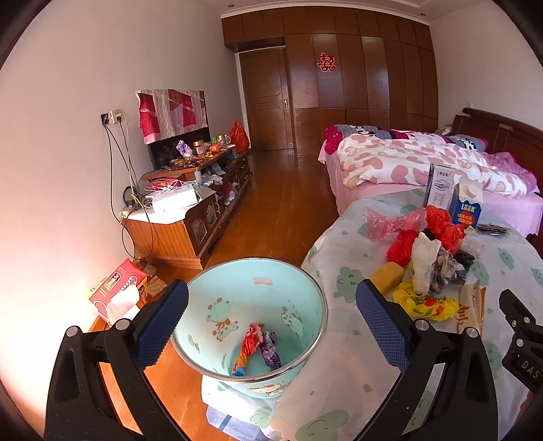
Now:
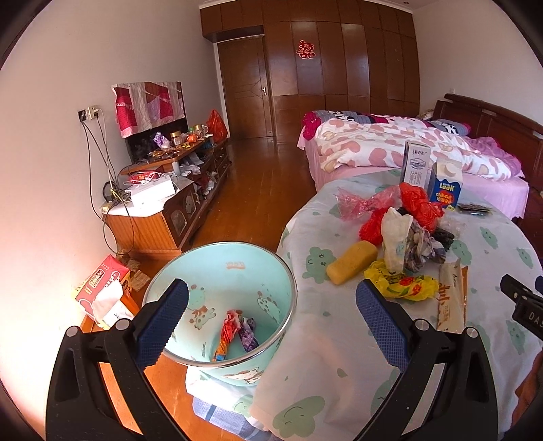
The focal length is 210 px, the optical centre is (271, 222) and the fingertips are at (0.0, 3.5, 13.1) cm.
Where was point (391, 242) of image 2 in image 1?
[420, 266]
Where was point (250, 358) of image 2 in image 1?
[281, 373]
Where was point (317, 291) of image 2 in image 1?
[347, 310]
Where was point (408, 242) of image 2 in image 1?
[433, 264]
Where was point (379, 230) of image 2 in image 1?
[407, 253]
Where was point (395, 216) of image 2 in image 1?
[424, 241]
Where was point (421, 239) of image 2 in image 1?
[445, 262]
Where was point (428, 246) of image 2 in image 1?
[450, 268]
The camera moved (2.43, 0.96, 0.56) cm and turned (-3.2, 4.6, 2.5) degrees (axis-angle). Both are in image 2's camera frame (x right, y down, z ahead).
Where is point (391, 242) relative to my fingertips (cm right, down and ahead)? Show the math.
Match in image 1: (420, 266)
Lens distortion: too large to triangulate
Depth by eye ~ 19.0 cm
Right of the camera ~ 12.3 cm
Down from the camera ~ 2.0 cm
Offset = (right, down, depth) - fingertips = (12.3, 2.0, 19.0) - (0.0, 3.5, 13.1) = (12.3, -1.5, 5.9) cm
Between the fingers? no
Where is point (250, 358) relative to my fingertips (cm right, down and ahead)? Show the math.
Match in image 1: (281, 373)
Lens distortion: too large to triangulate
Depth by eye ~ 18.4 cm
Right of the camera ~ -2.2 cm
Down from the camera ~ 14.0 cm
Offset = (right, down, depth) - fingertips = (-2.2, 14.0, 18.4) - (0.0, 3.5, 13.1) = (-2.2, 10.5, 5.3) cm
Between the fingers? no
